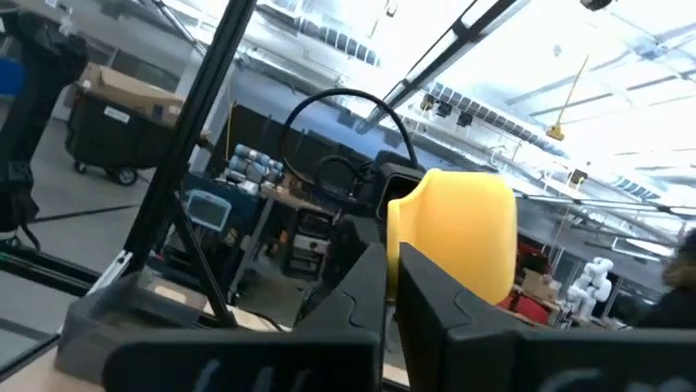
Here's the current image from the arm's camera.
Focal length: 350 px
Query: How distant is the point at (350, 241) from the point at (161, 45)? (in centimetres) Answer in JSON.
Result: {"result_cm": 540}
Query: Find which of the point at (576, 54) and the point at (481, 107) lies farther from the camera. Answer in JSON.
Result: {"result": "point at (481, 107)"}
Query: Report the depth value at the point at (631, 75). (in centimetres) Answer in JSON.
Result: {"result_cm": 315}
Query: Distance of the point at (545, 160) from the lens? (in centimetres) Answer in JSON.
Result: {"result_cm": 496}
